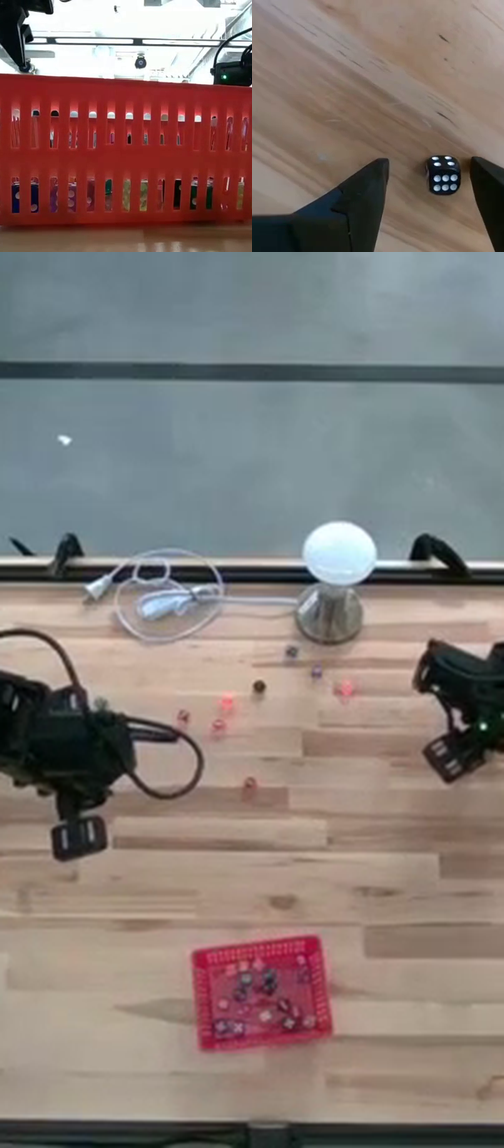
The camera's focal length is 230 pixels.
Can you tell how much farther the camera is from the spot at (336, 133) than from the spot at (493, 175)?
Around 2.8 centimetres, I think.
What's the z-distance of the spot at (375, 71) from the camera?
About 9.6 centimetres from the camera.
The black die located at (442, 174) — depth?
10.0 centimetres from the camera.
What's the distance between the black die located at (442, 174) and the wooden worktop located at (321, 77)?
Roughly 6.7 centimetres in a straight line.
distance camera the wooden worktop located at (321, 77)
Around 9.9 centimetres.
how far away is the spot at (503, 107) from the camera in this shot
Roughly 9.6 centimetres from the viewpoint.
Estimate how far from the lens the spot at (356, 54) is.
It's 9.5 centimetres away.
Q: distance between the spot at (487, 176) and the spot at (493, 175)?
Close to 0.4 centimetres.
